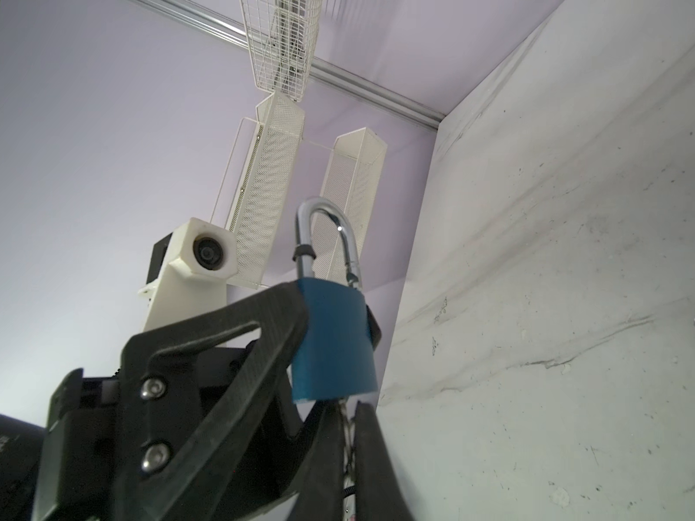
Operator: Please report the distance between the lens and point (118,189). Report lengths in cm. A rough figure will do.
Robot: 59 centimeters
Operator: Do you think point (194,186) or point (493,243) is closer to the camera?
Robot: Point (493,243)
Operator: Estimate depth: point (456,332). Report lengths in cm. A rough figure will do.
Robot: 43 centimeters
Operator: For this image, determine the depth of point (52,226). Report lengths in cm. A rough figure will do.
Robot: 57 centimeters
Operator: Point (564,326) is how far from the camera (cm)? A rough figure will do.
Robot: 27 centimeters
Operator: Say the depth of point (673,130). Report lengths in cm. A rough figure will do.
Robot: 23 centimeters
